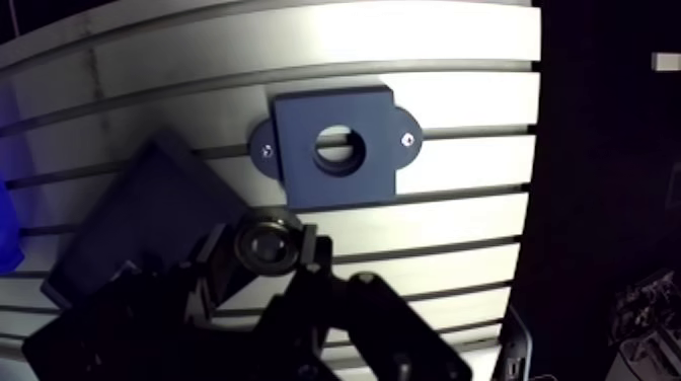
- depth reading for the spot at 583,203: 4.6 ft.
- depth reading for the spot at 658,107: 4.1 ft.
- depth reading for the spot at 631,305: 5.2 ft.
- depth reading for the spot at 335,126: 0.8 ft.
